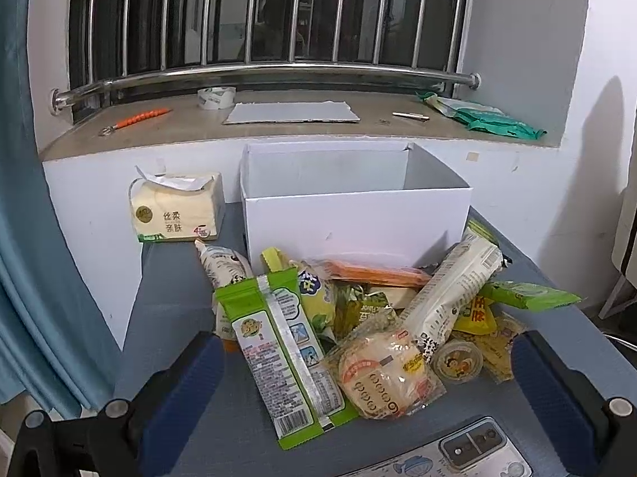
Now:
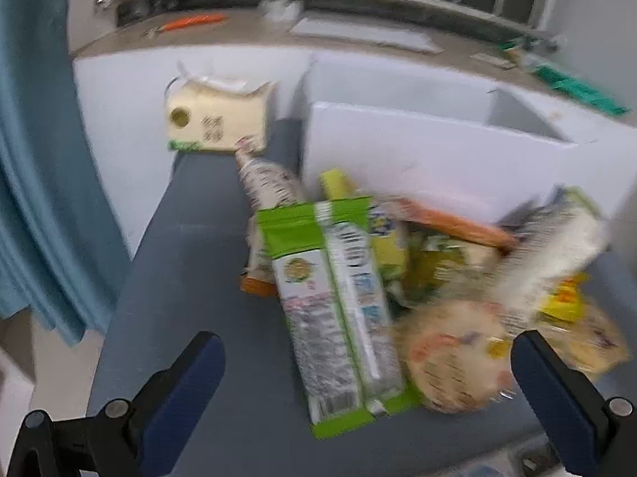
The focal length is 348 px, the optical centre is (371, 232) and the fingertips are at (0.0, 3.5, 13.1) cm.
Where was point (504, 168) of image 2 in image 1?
[411, 220]
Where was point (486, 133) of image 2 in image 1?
[395, 196]
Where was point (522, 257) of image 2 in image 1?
[427, 291]
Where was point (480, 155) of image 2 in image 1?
[387, 215]
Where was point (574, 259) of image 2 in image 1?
[471, 283]
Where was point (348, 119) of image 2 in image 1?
[276, 207]
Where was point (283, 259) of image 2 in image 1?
[238, 321]
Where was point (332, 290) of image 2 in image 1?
[277, 338]
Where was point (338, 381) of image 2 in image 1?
[292, 404]
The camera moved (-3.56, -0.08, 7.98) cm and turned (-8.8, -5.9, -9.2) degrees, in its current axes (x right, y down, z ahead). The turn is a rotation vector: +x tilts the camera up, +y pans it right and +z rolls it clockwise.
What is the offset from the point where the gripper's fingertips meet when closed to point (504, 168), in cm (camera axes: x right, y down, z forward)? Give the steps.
Same point in image 1: (411, 220)
Lens distortion: too large to triangulate
Estimated depth ≈ 33.7 cm
Right of the camera ≈ 13.8 cm
Down from the camera ≈ -6.7 cm
From the fingertips = (right, down, depth) - fingertips = (13.8, -6.7, 33.7) - (0.0, 3.5, 13.1) = (13.8, -10.2, 20.6) cm
Between the fingers? no
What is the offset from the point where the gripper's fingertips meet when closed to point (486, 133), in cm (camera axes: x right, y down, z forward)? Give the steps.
Same point in image 1: (395, 196)
Lens distortion: too large to triangulate
Estimated depth ≈ 30.5 cm
Right of the camera ≈ 10.8 cm
Down from the camera ≈ -9.3 cm
From the fingertips = (right, down, depth) - fingertips = (10.8, -9.3, 30.5) - (0.0, 3.5, 13.1) = (10.8, -12.8, 17.4) cm
Between the fingers? no
